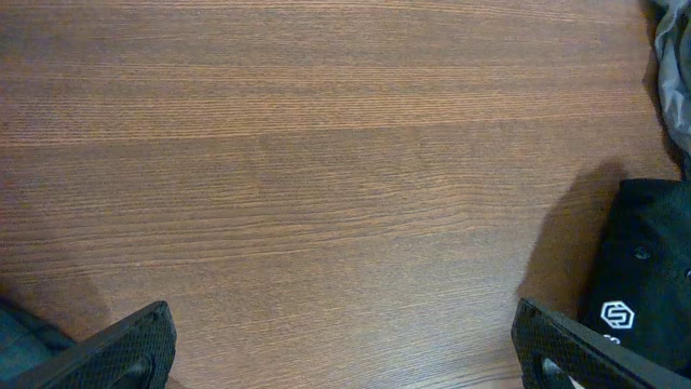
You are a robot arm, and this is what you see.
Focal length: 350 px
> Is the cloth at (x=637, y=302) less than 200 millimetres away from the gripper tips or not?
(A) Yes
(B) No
(B) No
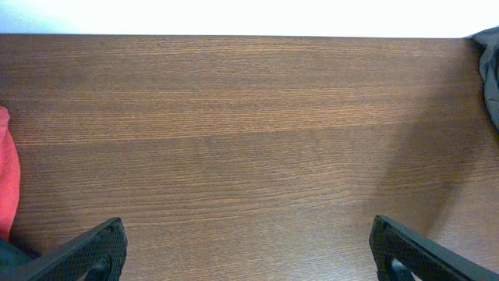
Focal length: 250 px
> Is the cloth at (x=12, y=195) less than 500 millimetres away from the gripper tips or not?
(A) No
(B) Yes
(B) Yes
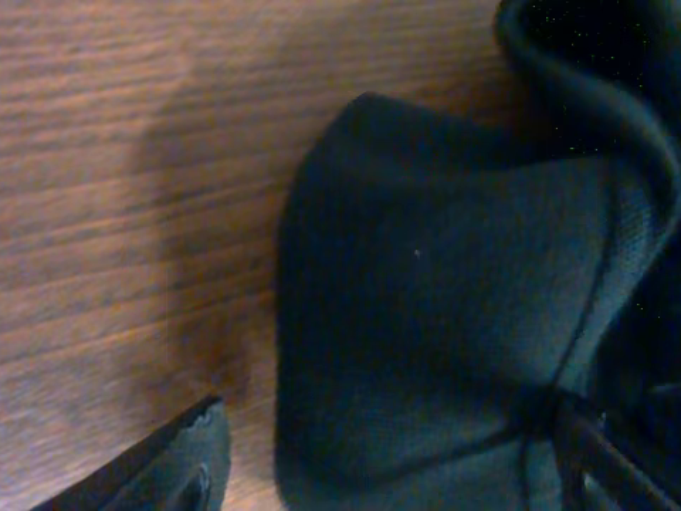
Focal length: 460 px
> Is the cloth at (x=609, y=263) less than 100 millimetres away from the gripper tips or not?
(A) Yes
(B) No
(A) Yes
